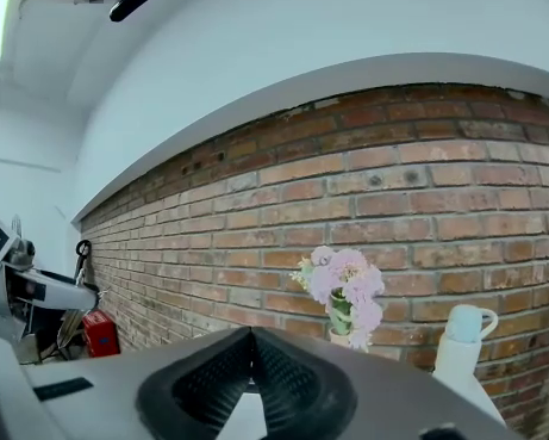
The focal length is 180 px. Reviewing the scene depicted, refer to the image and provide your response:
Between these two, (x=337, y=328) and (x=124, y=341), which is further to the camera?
(x=124, y=341)

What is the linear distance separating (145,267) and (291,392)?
92.6cm

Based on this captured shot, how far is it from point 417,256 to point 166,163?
0.962m

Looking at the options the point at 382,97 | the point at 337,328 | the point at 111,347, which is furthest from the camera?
the point at 111,347

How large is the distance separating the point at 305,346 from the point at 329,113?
20.82 inches

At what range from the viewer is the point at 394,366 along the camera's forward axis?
0.051m

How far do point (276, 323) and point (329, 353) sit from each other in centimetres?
42.8

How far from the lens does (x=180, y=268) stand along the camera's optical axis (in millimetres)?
612

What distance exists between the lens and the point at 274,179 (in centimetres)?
49.4

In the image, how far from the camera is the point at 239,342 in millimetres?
82

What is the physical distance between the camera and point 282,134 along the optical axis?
0.500 metres

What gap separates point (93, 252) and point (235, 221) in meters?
1.724

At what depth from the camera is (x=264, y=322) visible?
449mm

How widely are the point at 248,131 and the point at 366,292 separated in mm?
547

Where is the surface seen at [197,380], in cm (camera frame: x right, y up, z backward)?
(-3.0, -6.4, -5.1)

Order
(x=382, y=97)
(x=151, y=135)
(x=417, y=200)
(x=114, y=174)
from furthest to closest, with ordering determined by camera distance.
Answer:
(x=114, y=174)
(x=151, y=135)
(x=382, y=97)
(x=417, y=200)

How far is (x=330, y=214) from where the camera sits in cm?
42.3

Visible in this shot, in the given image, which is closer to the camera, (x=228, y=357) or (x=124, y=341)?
(x=228, y=357)

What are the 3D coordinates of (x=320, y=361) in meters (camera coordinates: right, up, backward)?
(0.020, -0.057, -0.060)

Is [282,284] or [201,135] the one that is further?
[201,135]

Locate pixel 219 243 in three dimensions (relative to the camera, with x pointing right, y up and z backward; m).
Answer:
(-0.173, -0.075, -0.546)

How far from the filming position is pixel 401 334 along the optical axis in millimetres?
316

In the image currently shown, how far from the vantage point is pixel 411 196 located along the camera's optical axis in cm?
35.4
